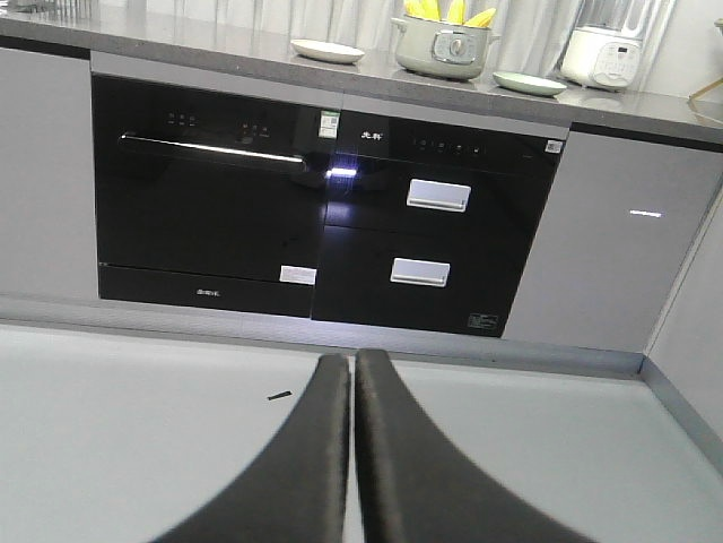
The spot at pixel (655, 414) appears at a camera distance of 1649 millimeters.
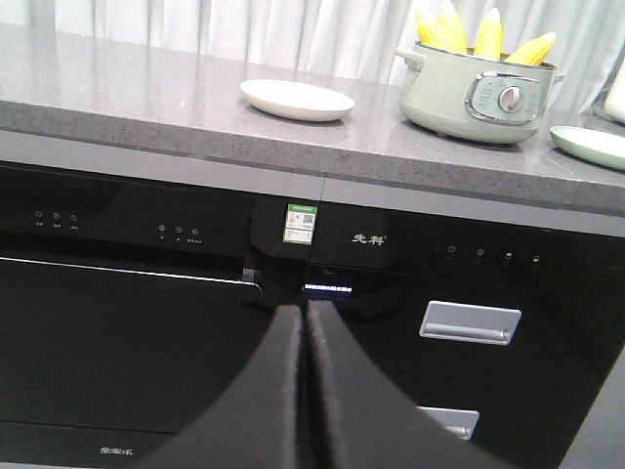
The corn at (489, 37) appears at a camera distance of 890 millimeters.
